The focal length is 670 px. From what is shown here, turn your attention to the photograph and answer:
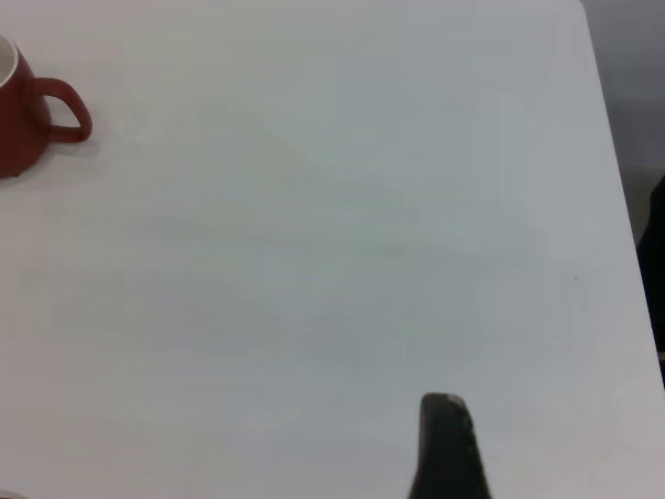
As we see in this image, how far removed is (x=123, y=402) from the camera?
465mm

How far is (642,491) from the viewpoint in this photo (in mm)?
476

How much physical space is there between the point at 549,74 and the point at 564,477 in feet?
1.319

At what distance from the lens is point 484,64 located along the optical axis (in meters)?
0.682

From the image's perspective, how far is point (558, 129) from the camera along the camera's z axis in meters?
0.647

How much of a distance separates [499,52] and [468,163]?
6.10 inches

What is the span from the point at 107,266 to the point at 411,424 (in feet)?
0.848

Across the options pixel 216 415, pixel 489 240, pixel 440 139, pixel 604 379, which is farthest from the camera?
pixel 440 139

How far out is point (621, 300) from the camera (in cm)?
55.6

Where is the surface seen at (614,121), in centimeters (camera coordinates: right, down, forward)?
(40.8, -18.5, 98.1)

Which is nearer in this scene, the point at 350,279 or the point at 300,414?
the point at 300,414

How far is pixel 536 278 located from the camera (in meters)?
0.557

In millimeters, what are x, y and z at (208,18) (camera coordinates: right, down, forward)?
(-123, -230, 671)

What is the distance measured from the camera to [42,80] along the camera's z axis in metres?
0.518

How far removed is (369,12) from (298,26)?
79 mm

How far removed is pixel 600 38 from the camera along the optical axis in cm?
86.2

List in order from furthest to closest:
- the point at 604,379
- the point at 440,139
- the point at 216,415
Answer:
the point at 440,139
the point at 604,379
the point at 216,415

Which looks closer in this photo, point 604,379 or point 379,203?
point 604,379

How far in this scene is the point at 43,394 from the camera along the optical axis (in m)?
0.461

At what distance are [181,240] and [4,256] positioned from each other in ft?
0.428

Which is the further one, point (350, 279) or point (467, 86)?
point (467, 86)

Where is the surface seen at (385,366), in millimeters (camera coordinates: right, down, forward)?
(40, 88, 501)

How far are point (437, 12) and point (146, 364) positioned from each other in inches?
18.63
